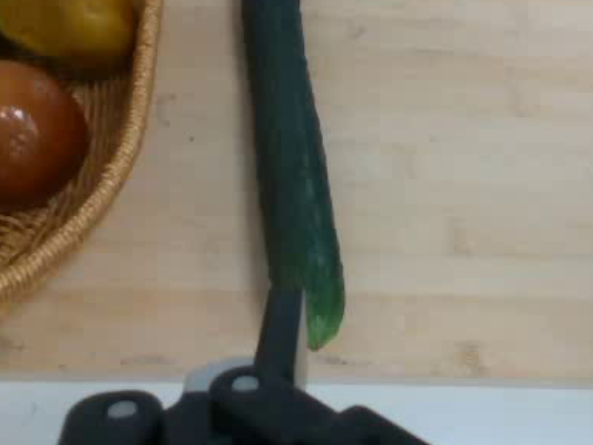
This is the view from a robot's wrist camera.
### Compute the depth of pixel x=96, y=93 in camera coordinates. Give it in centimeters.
54 cm

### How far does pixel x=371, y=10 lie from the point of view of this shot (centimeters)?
60 cm

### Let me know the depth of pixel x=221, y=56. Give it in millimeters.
575 mm

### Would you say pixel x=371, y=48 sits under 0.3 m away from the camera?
no

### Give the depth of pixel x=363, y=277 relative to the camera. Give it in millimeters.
515 mm

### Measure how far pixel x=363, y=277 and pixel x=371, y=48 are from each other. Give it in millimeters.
159 mm

